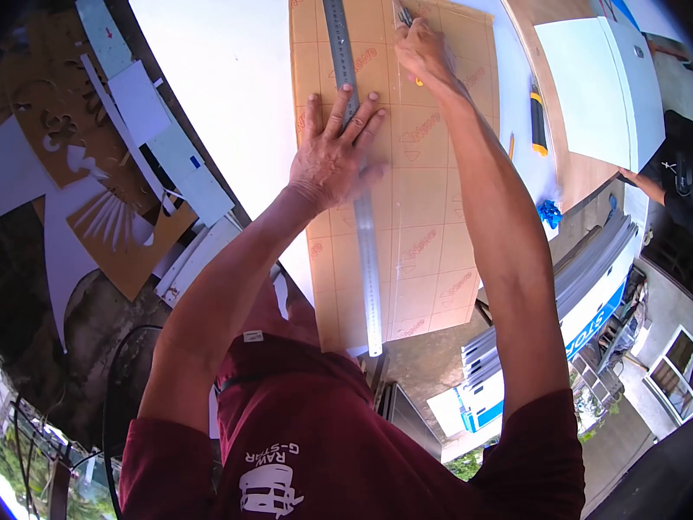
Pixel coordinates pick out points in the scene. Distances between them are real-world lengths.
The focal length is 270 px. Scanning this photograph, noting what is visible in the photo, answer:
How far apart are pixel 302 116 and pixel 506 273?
309 millimetres

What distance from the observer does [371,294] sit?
472 millimetres

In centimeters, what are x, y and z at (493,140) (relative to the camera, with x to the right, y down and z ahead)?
(15.0, -12.3, 22.3)

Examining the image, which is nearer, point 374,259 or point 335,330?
point 374,259

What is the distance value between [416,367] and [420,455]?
1.752 m

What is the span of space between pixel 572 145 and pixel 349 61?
0.732 meters

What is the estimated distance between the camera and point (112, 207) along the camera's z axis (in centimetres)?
67.2

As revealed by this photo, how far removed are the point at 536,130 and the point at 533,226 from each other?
352mm

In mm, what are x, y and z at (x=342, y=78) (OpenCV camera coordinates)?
(-4, -249, 304)

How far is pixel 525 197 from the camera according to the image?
0.206 meters

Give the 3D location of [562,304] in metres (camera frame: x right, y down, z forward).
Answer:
(0.618, 0.120, 0.567)

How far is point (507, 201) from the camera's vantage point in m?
0.212

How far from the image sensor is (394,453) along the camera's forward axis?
20.9 cm

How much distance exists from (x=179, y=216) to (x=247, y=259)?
91.6 cm

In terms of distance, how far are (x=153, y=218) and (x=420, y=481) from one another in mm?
1137

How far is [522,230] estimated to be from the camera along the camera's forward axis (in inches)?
8.13

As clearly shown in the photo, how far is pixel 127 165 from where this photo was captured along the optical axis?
75.7 centimetres

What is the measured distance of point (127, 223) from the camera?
735 millimetres

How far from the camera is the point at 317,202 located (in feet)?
1.094
